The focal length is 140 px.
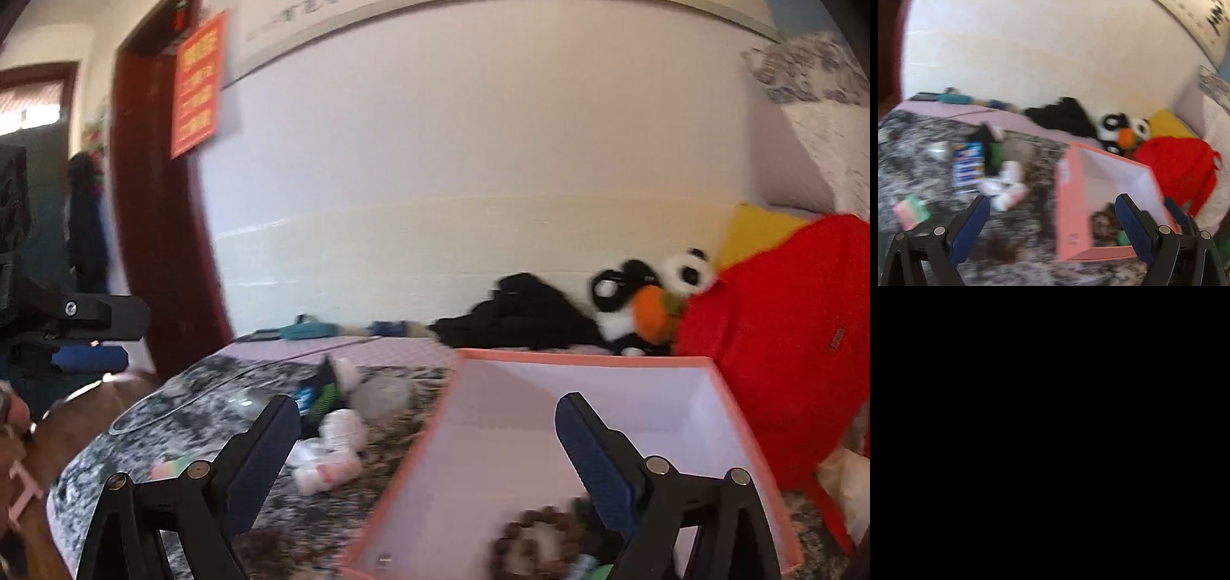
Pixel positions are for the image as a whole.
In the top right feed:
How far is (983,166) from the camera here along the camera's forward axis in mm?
399

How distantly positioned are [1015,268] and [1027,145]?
39.7 cm

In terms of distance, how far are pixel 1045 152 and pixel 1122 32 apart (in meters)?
0.672

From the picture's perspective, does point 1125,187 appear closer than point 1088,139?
Yes

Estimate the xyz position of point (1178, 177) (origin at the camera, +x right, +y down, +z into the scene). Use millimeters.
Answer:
(551, 133, 507)

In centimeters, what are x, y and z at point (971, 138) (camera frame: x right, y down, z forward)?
(-26.4, -2.5, 46.2)

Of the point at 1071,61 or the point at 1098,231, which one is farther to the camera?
the point at 1071,61

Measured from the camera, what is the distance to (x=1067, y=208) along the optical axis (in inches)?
14.56

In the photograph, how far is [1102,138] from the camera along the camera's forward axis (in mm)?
774

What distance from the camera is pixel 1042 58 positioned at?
62.1cm

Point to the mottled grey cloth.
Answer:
(917, 158)

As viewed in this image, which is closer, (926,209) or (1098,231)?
(926,209)

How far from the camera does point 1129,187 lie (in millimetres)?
597

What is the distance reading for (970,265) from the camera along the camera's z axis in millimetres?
220

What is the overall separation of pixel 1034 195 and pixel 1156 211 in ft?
1.397

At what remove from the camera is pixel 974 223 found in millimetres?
79

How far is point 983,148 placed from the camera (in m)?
0.427

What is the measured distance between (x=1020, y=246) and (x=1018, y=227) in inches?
1.95

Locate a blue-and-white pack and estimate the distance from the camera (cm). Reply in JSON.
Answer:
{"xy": [966, 165], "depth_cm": 38.8}
